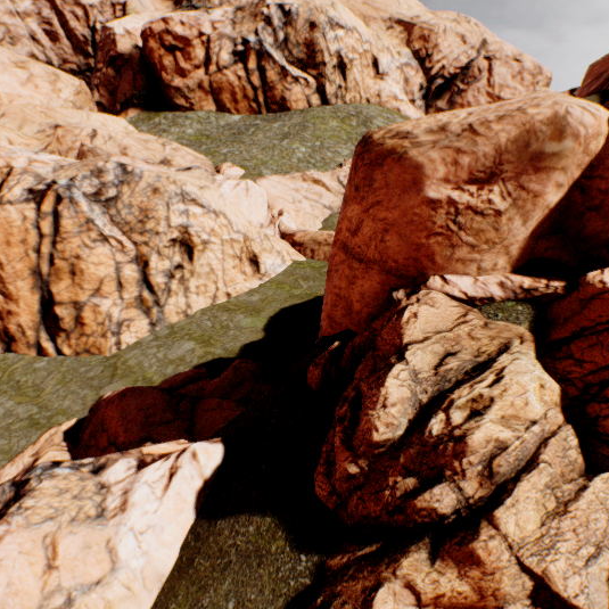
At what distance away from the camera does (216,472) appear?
663cm

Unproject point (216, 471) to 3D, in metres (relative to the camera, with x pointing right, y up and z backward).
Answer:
(-1.60, -3.07, -6.65)

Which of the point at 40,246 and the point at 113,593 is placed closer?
the point at 113,593

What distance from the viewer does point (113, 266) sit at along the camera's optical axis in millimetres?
16922

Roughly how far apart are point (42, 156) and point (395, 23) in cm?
6840

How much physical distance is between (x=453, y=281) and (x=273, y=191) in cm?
2635

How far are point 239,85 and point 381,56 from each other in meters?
25.7

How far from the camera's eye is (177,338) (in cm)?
1717

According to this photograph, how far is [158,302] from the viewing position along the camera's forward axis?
17937mm

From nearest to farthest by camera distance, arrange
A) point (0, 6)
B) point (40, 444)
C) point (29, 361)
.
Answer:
point (40, 444) < point (29, 361) < point (0, 6)

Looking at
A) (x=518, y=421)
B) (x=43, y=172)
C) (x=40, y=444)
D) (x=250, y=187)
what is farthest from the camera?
(x=250, y=187)

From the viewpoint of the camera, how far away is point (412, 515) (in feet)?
13.4

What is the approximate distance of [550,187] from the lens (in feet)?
18.3

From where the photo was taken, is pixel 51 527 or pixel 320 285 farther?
pixel 320 285

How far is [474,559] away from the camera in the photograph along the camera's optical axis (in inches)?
146

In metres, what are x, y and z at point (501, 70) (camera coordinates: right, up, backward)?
(35.17, 41.82, -65.19)

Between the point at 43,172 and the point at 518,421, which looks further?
the point at 43,172

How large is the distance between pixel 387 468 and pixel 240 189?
24211 mm

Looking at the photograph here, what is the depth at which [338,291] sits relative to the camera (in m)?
7.82

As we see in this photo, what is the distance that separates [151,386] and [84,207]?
9485 mm

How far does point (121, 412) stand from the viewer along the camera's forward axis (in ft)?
37.8

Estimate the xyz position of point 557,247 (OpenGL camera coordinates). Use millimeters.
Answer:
(4051, 910, -5814)

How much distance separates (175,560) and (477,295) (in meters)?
6.23
